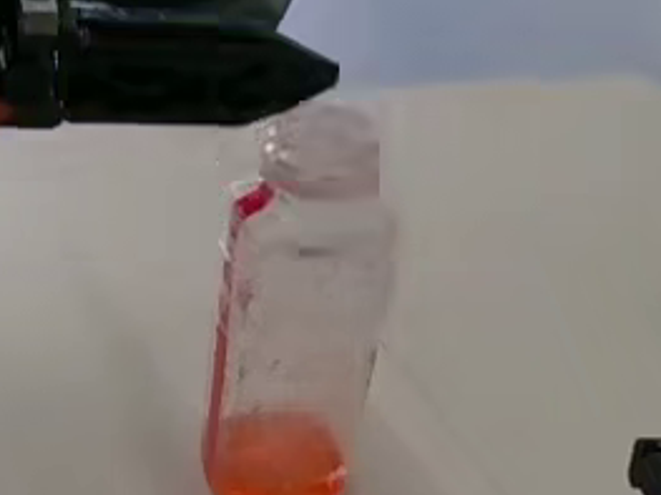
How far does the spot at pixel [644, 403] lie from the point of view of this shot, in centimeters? 48.0
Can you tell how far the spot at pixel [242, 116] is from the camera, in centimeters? 27.6
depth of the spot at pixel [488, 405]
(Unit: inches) 18.1
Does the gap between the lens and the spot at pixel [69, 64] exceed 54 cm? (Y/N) N
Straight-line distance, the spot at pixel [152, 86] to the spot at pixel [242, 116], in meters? 0.027
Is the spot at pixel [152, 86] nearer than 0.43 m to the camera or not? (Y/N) Y
